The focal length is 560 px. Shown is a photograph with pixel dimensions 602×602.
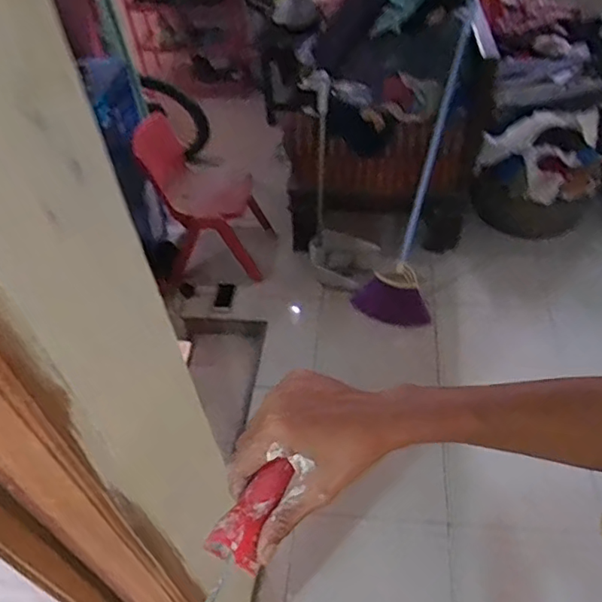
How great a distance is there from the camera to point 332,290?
2.055 meters

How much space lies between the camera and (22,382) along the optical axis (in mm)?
467

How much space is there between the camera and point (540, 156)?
1.950 m

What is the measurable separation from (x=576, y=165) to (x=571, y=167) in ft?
0.060

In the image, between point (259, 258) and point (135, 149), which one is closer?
point (135, 149)

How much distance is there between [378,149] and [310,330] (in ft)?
2.378

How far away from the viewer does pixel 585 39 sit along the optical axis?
2.231m

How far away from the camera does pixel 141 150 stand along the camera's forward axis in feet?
6.231

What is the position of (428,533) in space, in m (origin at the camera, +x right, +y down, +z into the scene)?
(0.332, 0.605, 1.417)

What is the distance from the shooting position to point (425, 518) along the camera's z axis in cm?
141.9

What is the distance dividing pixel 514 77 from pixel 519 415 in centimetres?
222.5

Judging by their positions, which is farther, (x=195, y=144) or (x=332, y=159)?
(x=195, y=144)

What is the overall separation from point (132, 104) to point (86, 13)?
293mm

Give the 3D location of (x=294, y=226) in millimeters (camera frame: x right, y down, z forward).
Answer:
(-24, -297, 2242)

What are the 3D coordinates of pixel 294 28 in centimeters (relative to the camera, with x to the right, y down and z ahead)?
(-2.2, -103.8, 214.7)

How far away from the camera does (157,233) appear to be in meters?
2.148

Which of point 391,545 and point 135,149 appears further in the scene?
point 135,149

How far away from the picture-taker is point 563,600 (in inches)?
52.06

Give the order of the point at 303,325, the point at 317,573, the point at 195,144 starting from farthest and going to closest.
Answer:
the point at 195,144 → the point at 303,325 → the point at 317,573

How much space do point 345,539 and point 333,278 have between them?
0.926 meters

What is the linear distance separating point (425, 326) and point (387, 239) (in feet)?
1.094

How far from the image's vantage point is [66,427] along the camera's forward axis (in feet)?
1.741

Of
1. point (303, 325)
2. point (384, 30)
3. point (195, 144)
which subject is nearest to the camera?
point (384, 30)
